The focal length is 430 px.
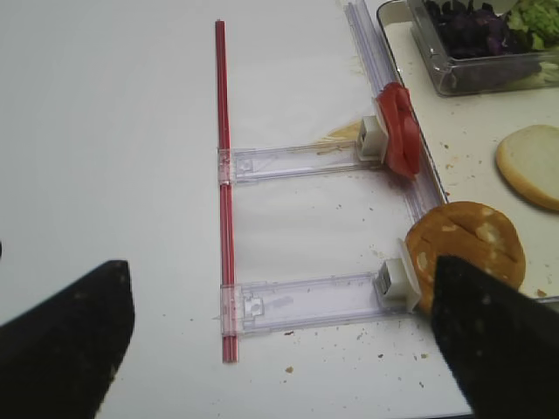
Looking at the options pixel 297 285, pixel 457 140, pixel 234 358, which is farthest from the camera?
pixel 457 140

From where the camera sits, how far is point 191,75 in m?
0.481

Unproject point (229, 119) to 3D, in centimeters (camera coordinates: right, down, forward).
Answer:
(-5.3, -7.3, 44.3)

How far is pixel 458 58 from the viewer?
44.8 centimetres

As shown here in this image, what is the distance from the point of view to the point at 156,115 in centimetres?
44.9

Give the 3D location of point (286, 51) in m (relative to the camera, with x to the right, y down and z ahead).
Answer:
(0.006, -0.160, 0.499)

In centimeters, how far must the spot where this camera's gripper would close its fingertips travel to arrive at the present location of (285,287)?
22.6

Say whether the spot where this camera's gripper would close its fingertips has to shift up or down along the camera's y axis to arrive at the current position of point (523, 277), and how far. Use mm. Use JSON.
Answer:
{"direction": "down", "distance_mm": 26}

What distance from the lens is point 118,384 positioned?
12.09 inches

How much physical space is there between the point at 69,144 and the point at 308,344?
303mm

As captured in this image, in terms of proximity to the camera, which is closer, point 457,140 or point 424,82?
point 457,140

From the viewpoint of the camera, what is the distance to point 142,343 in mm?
322

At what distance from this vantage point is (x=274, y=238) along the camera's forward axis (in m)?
0.365

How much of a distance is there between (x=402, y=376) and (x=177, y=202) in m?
0.231

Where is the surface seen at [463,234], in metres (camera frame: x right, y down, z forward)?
(0.128, 0.032, 0.302)

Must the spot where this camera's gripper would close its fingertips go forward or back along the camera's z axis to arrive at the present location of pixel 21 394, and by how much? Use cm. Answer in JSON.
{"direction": "back", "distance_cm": 4.9}

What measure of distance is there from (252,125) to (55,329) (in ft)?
1.202

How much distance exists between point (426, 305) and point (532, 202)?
0.150m

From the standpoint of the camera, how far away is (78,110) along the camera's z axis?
1.495 feet

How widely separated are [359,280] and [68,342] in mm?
278

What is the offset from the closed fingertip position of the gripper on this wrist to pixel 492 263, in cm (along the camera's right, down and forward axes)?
(13.6, 2.0, 15.8)

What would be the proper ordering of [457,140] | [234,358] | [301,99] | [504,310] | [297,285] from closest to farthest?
[504,310], [234,358], [297,285], [457,140], [301,99]

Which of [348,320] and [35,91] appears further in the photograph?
[35,91]

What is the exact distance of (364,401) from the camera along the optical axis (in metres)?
0.296

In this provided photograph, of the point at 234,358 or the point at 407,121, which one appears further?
the point at 407,121

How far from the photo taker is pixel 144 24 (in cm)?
53.4

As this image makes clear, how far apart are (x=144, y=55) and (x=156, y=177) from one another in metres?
0.180
